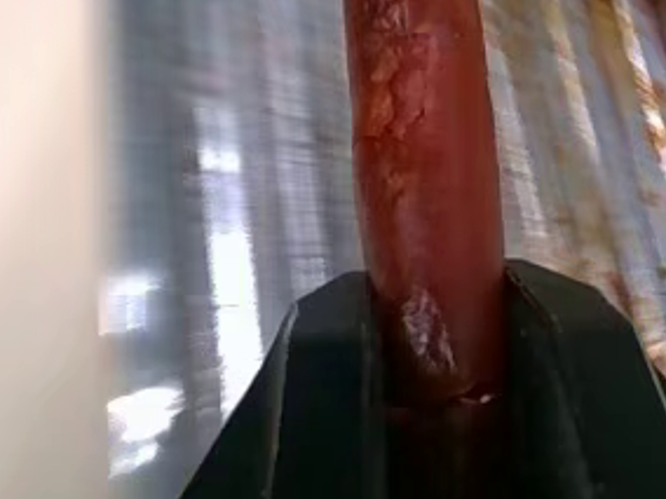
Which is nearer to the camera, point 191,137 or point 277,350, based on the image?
point 277,350

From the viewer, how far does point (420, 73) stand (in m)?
0.087

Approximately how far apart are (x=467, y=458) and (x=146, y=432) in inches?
3.36

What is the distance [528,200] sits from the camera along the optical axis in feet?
0.512

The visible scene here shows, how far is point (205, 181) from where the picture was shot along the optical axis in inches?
6.41

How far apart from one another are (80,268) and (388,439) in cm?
9.8

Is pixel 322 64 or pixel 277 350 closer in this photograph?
pixel 277 350

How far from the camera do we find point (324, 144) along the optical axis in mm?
161

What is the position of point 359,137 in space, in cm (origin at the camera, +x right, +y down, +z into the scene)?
(0.3, -1.1, 8.9)

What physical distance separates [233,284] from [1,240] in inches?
1.81

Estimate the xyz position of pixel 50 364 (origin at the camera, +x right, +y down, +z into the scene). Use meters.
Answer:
(-0.048, 0.019, 0.161)

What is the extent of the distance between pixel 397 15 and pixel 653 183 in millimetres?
82

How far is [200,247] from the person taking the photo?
160 millimetres

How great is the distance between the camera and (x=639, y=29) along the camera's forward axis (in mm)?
163

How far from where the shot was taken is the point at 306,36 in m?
0.169

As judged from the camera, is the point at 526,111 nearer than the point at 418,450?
No

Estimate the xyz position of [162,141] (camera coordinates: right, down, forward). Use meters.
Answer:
(-0.030, -0.019, 0.167)

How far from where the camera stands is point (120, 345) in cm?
15.9

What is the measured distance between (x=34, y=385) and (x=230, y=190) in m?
0.047

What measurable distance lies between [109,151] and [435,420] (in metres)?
0.109

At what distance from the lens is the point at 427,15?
88 millimetres
